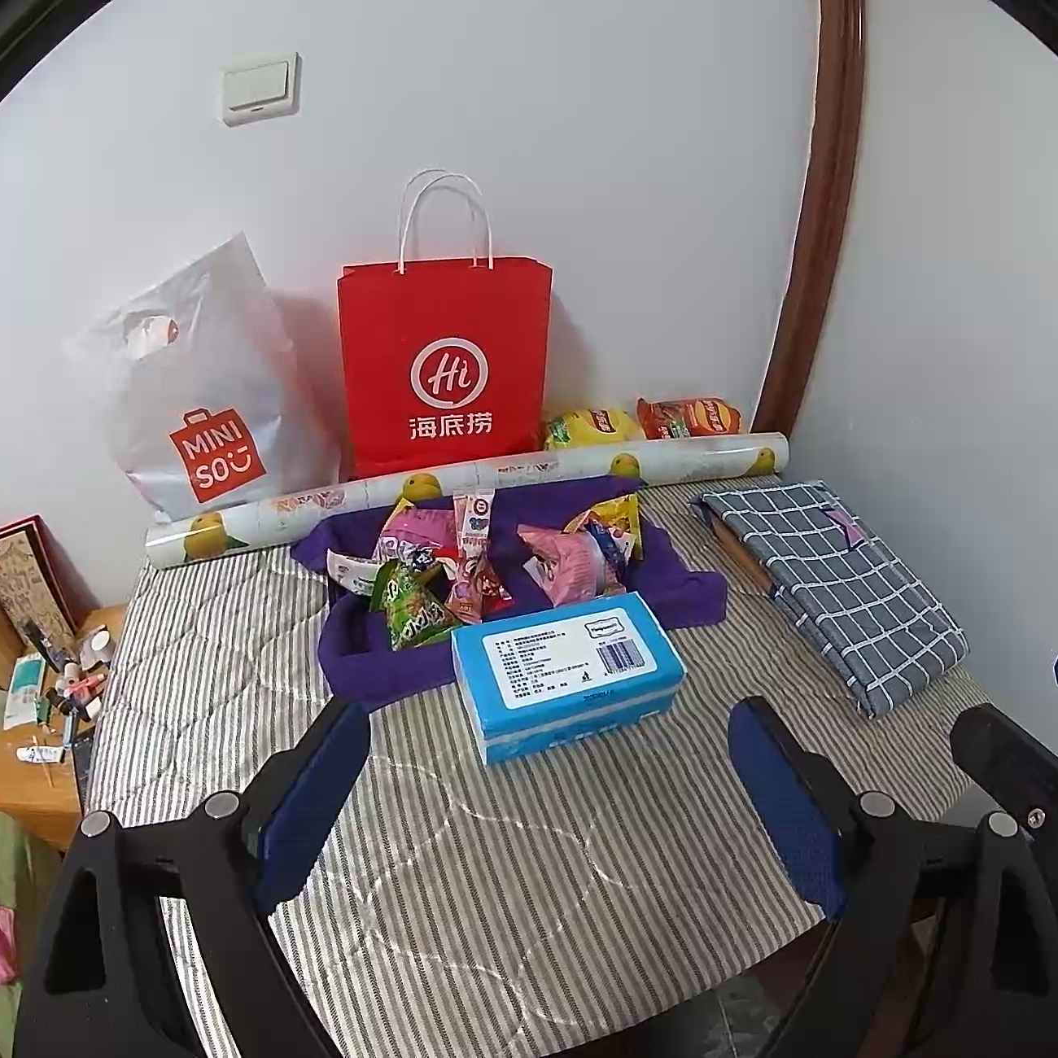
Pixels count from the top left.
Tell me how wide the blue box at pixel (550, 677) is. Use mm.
99 millimetres.
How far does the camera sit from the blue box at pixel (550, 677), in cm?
33.9 centimetres.
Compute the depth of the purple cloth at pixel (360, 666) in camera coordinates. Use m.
0.357 metres.
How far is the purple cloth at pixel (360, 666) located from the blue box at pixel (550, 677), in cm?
14.5 centimetres.
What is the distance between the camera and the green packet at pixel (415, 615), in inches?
15.6 inches.
